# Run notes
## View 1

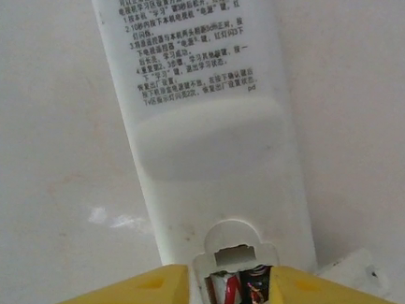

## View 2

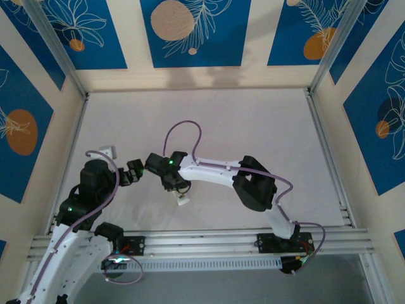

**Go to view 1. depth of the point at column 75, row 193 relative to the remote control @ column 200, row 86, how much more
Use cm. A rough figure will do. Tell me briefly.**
3 centimeters behind.

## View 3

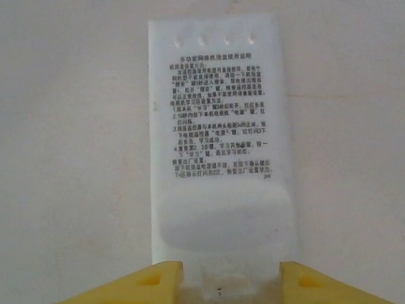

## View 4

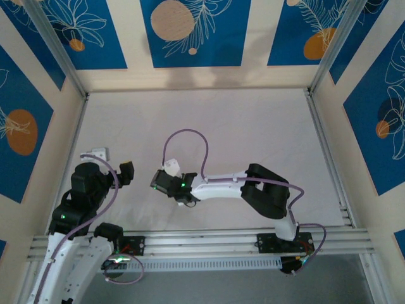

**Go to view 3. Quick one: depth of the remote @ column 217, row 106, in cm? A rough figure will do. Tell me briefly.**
Maybe 12 centimeters.

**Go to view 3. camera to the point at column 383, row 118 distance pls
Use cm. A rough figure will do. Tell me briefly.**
Looks like 14 centimeters.

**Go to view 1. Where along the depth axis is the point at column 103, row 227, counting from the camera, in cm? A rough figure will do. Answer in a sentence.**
That's 13 centimeters.

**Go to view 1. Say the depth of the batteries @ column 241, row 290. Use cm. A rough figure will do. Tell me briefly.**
Approximately 11 centimeters.

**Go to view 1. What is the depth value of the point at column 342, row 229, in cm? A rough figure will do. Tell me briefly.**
Roughly 12 centimeters.

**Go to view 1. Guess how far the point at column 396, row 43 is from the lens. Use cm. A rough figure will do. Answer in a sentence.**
The depth is 11 centimeters.

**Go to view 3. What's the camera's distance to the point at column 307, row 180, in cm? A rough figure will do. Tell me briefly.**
13 centimeters from the camera.

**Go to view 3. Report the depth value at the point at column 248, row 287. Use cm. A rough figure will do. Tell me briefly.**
Estimated at 10 centimeters.

